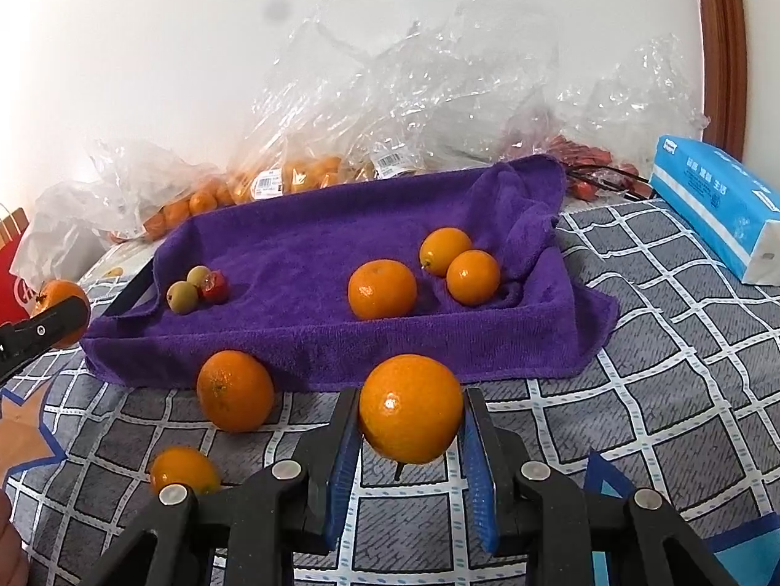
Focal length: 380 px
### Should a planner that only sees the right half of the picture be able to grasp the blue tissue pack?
yes

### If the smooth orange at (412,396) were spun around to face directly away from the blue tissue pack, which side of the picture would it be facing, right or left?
left

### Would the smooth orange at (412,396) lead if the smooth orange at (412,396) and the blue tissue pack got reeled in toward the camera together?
yes

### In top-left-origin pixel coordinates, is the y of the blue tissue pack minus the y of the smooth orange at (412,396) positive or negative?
negative

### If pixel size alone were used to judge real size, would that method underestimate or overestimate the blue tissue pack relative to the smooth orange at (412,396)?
underestimate

